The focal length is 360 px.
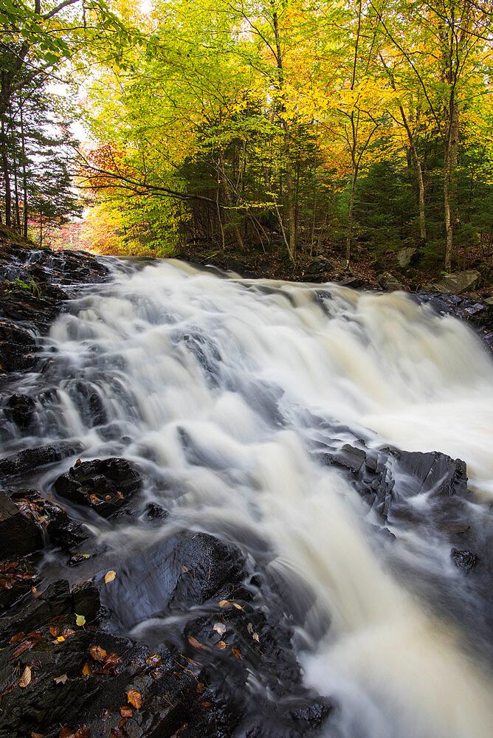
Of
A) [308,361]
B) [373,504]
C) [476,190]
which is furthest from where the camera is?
[476,190]

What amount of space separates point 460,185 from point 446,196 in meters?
1.71

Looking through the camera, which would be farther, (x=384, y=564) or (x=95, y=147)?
(x=95, y=147)

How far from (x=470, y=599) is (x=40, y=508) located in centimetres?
328

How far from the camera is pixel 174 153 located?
10578mm

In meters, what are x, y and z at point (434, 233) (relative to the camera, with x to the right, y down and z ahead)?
(5.70, -4.11, 11.07)

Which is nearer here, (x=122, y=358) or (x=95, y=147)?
(x=122, y=358)

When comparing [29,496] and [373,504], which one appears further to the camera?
[373,504]

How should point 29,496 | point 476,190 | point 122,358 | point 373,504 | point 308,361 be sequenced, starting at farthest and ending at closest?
point 476,190
point 308,361
point 122,358
point 373,504
point 29,496

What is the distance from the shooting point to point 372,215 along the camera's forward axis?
40.0 feet

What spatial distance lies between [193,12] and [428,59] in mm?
7437

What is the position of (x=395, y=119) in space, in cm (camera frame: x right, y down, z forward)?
(459, -767, 1120)

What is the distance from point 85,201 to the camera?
9.98 metres

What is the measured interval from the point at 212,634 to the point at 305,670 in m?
0.64

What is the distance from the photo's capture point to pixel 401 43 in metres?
9.88

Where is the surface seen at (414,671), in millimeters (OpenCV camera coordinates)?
(1036, 1870, 2250)

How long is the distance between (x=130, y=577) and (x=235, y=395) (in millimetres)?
2995

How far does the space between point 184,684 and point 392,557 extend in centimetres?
204

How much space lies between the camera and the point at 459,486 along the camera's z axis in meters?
3.71

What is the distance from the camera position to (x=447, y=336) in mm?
7902

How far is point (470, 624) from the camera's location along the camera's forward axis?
257 cm

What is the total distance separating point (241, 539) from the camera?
2.96 metres

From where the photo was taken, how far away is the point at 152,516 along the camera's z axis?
9.87ft
